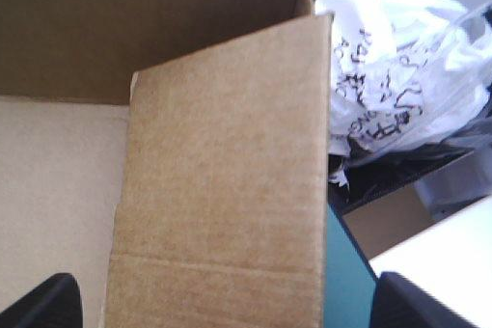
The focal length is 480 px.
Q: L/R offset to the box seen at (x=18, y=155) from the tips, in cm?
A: 11.4 centimetres to the left or so.
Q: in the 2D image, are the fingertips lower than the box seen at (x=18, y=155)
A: Yes.
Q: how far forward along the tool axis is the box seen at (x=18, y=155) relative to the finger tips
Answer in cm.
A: Estimated 15.3 centimetres.
